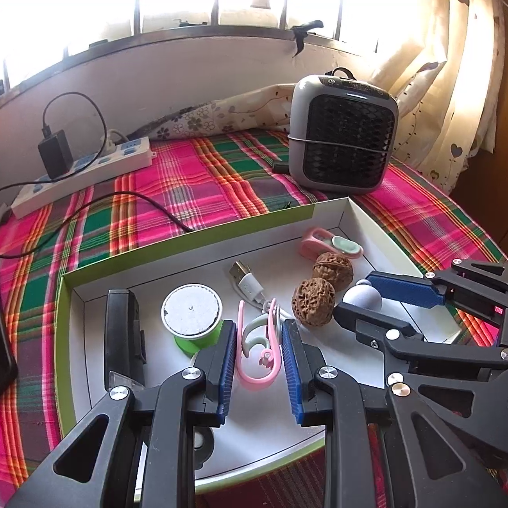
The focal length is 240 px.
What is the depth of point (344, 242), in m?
0.177
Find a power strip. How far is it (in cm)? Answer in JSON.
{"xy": [133, 156], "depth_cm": 28.0}
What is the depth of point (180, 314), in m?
0.122
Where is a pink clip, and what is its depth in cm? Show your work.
Pixel: (317, 240)
Edge pixels: (302, 238), (352, 259)
Span in pixels = sqrt((352 - 302)^2 + (259 - 238)^2) = 54 px
Actual span: about 4.2 cm
Depth = focal length * actual span / span in pixels = 240 * 4.2 / 54 = 18.7 cm
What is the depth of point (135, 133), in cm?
35.1
